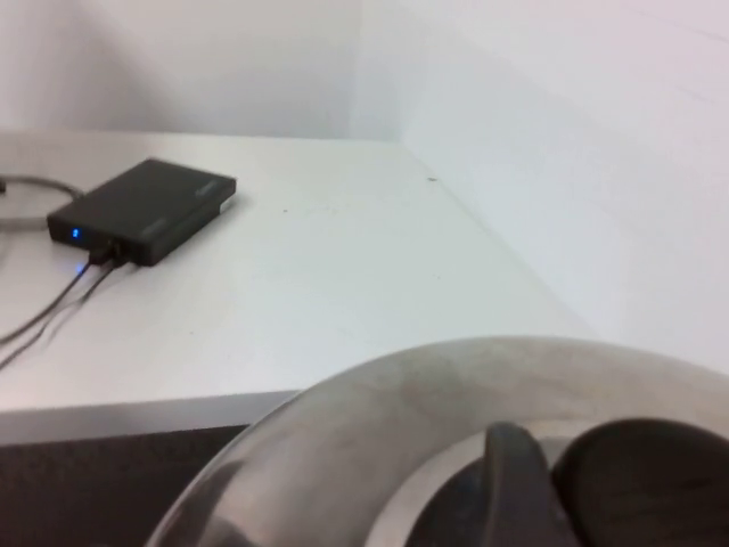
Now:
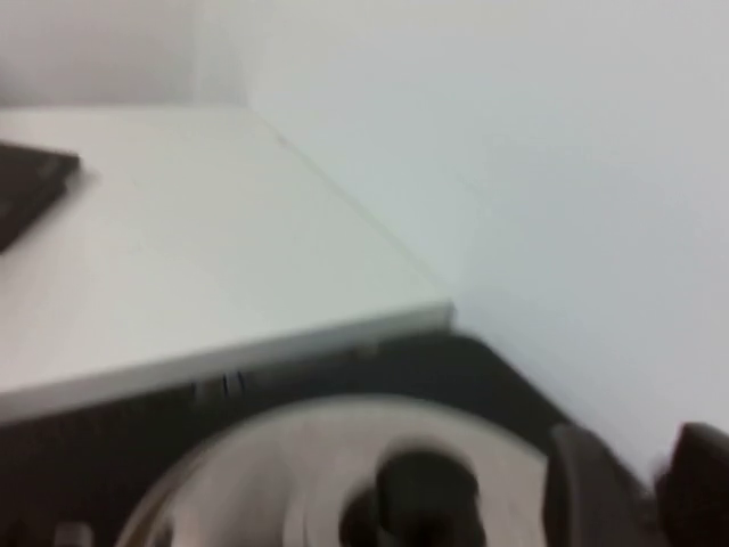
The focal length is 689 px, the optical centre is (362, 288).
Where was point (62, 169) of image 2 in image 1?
[221, 190]
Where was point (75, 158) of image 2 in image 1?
[233, 181]
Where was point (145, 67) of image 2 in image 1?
[307, 103]
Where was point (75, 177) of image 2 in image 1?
[231, 199]
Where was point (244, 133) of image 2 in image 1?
[395, 169]
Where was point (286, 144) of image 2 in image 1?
[437, 181]
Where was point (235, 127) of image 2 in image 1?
[387, 162]
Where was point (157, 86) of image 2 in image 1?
[316, 121]
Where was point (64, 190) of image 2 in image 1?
[220, 211]
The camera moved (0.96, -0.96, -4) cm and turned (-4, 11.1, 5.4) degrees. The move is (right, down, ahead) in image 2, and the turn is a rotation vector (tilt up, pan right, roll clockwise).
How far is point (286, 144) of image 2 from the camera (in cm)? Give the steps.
In image 1: (437, 181)
Lens distortion: small
Corrected for the turn = (437, 181) rotated by (4, -11.1, -5.4) degrees = (290, 131)
Shift in y = 131 - 144 = -13 px
Pixels from centre = 131 - 288 = -157 px
Depth = (focal length · move down - pixels from centre · move ahead) / shift = (689 · (-0.96) - (-157) · (-4)) / (-13) = (-661.44 - 628) / (-13) = -1289.44 / (-13) = 99.2 cm
